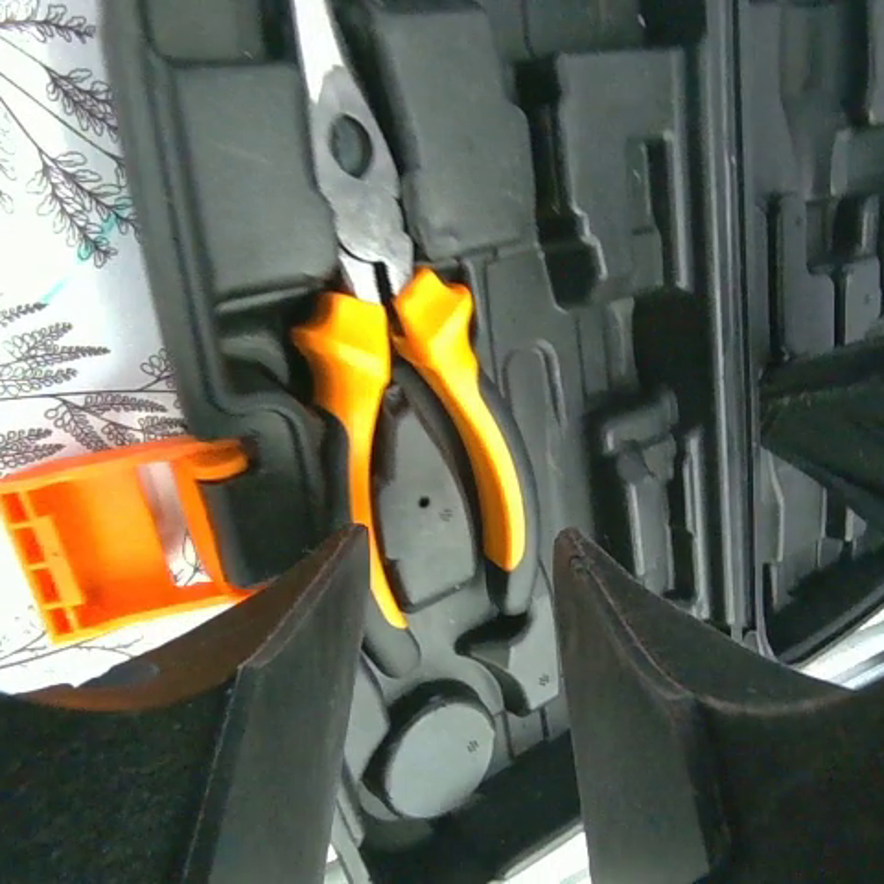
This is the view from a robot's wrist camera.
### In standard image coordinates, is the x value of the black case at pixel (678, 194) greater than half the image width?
yes

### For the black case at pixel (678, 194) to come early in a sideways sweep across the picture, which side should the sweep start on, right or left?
right

